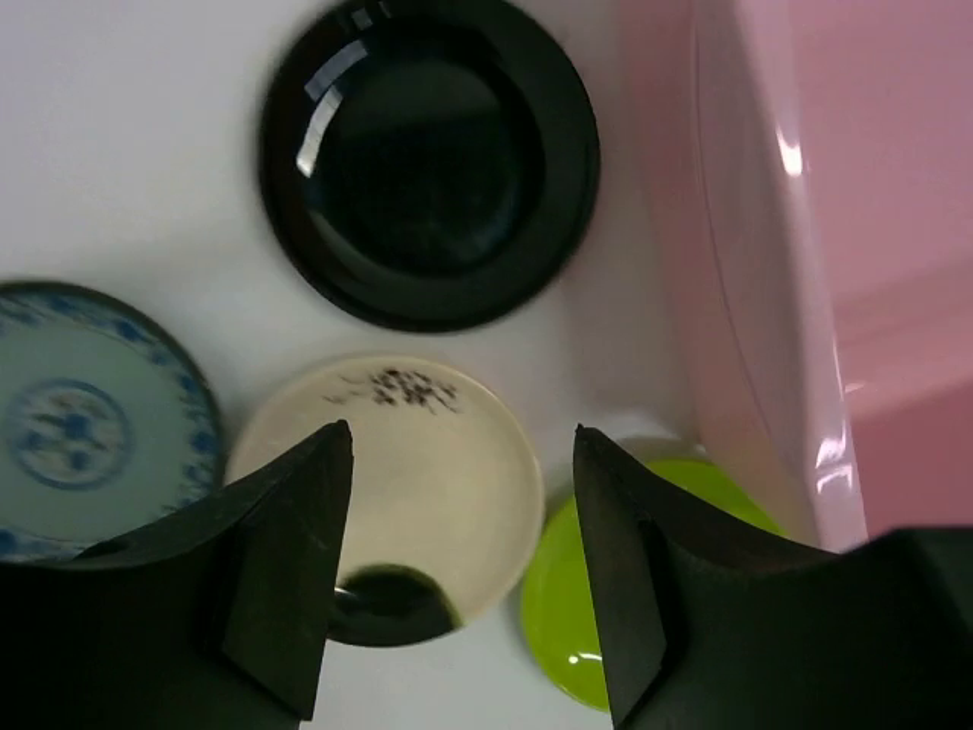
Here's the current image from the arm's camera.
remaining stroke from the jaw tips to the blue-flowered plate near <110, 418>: 78 mm
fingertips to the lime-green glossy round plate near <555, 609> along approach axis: 22 mm
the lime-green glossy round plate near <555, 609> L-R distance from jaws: right: 41 mm
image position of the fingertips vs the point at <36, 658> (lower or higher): higher
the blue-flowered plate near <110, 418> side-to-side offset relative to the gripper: left: 171 mm
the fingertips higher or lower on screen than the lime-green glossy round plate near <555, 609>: higher
